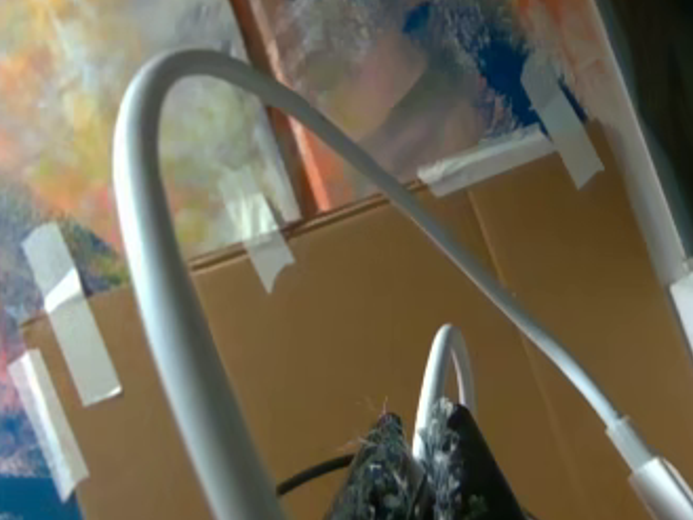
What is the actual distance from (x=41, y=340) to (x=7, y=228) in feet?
0.498

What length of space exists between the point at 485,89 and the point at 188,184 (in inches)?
17.11

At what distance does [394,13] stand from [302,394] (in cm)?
54.3

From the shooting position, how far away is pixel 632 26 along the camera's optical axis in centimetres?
96.5

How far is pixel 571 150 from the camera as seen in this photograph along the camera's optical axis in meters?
0.946

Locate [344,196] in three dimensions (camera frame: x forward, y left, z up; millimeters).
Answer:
(942, 1, 88)

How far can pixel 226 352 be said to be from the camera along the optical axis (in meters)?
0.912

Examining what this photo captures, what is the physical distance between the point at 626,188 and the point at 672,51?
226 millimetres

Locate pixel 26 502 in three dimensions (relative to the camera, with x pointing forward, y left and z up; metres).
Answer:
(0.907, 0.396, -0.300)

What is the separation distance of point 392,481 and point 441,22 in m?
0.966

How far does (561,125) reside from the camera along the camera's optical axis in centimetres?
94.9

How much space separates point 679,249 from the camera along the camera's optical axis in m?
0.951

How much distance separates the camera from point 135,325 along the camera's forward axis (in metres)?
0.913

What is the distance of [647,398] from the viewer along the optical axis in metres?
0.930

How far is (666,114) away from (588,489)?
54.6 centimetres

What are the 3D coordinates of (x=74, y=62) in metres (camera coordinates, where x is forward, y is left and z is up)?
(0.933, 0.362, 0.267)

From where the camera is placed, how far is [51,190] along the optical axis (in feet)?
3.036

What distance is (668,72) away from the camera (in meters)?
0.964
